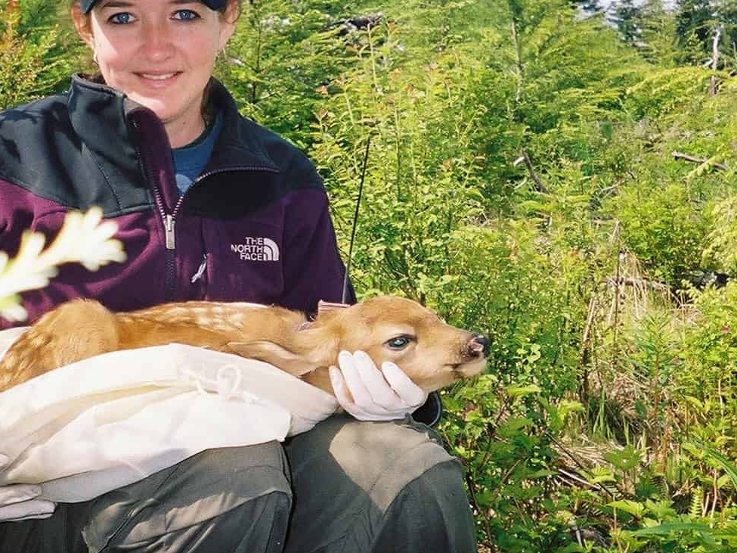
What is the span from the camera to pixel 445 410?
3219 millimetres

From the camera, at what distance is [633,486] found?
3.86 meters

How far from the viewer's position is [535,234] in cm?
530

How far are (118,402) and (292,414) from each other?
46 centimetres

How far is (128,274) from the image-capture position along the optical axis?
261 centimetres

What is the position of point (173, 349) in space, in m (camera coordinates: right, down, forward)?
(-0.42, 0.16, 2.09)

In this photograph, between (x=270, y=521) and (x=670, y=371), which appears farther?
(x=670, y=371)

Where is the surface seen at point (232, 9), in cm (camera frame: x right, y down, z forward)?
(-43, -85, 302)

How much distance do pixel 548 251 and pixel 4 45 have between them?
10.4 feet

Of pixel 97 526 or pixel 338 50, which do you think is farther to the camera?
pixel 338 50

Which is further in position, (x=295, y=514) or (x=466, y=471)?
(x=466, y=471)

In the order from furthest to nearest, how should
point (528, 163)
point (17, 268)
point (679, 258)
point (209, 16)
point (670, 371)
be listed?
point (528, 163) > point (679, 258) > point (670, 371) > point (209, 16) > point (17, 268)

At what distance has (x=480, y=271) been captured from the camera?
14.2ft

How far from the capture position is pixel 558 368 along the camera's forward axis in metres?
4.24

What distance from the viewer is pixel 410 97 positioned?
5.57 metres

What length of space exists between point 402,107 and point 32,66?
212cm

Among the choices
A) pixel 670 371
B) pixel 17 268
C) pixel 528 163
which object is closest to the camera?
pixel 17 268

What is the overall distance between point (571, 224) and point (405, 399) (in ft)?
12.0

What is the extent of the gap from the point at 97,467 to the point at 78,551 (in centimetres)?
27

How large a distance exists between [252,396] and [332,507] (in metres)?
0.33

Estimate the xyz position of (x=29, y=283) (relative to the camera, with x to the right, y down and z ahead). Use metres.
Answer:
(-0.21, 0.00, 0.61)

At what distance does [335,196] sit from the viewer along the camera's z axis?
17.4 feet

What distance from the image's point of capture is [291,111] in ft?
24.0
